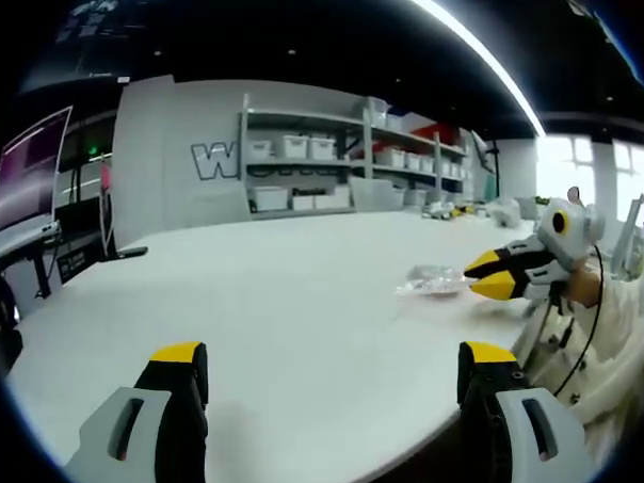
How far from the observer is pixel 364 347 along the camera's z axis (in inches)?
6.84

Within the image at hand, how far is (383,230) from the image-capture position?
2.426 feet

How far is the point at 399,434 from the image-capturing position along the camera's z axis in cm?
8.5

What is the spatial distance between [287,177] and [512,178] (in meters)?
4.848

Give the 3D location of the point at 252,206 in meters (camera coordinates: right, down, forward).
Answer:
(-0.821, -0.413, 2.556)

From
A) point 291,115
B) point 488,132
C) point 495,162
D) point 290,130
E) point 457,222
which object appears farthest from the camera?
point 488,132

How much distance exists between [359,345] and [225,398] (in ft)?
0.382

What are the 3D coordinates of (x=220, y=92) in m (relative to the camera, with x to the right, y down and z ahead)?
(-1.374, -1.979, 2.306)

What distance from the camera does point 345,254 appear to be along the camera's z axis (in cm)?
47.3

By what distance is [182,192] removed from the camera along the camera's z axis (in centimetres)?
233.8

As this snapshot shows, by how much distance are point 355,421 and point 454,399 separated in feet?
0.218

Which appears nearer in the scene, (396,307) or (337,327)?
(337,327)

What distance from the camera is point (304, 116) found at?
227.3 cm

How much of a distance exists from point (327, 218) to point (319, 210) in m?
1.489

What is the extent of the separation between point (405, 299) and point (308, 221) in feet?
2.764

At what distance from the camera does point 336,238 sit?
0.638 meters

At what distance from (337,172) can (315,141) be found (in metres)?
0.972

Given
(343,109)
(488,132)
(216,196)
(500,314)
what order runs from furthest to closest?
(488,132), (343,109), (216,196), (500,314)

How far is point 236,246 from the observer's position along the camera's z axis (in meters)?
0.580

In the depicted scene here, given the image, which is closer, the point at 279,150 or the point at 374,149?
the point at 279,150

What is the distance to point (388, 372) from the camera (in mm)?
140

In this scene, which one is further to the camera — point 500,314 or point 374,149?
point 374,149

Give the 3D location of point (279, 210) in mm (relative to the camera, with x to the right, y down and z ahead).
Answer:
(-476, -348, 2514)
